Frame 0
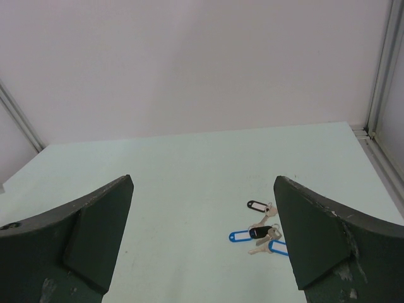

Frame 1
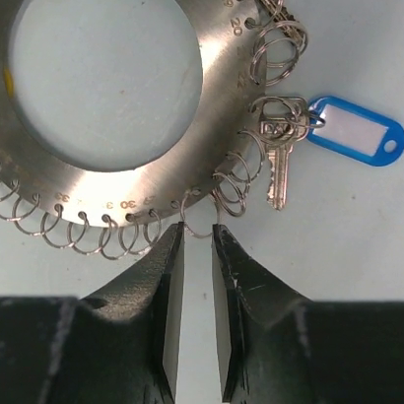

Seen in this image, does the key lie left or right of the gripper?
Right

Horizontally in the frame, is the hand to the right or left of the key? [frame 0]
Left

